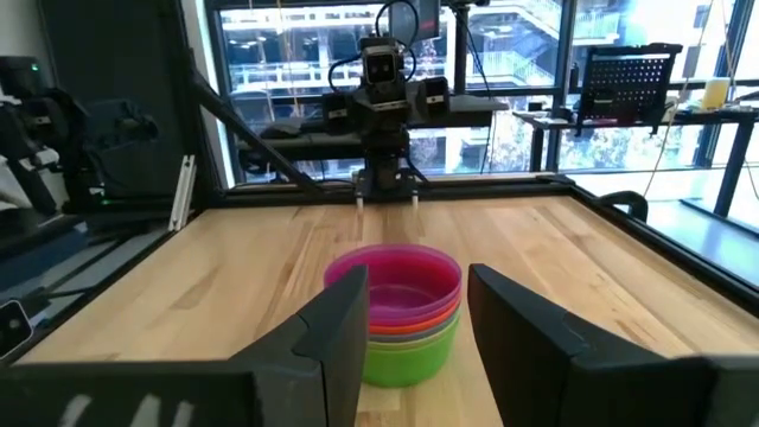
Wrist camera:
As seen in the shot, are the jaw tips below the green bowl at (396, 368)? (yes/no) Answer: no
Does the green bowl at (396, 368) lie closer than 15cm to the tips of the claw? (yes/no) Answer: no
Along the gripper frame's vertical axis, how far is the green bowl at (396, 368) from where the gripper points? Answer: down: 168mm
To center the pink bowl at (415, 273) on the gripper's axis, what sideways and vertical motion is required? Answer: right: 18mm, down: 133mm
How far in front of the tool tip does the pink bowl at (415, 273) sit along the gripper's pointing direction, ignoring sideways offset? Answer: 240mm
